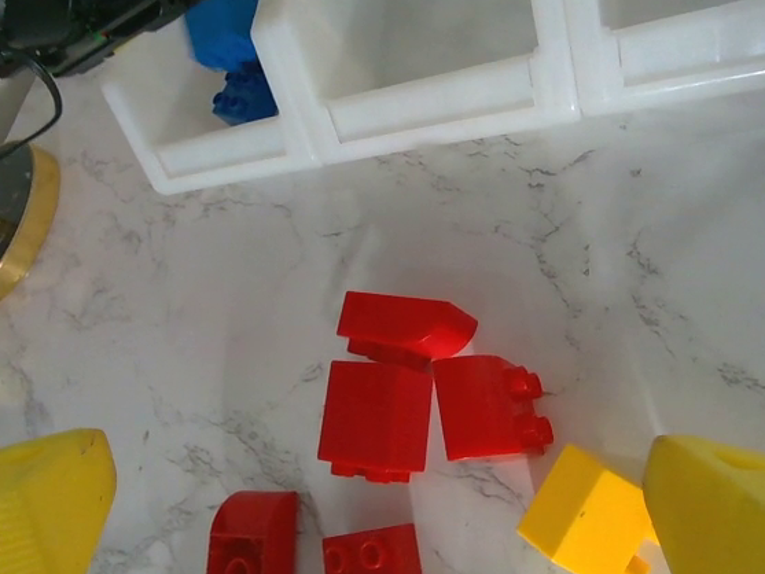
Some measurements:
- From the camera's view, which side of the yellow brick near (588, 522), left or right, is farther from the gripper?
A. left
B. right
- B.
- Would a leftward swipe starting at the red studded lego near (374, 554), as seen by the camera, head toward the yellow brick near (588, 522)?
A. no
B. yes
- A.
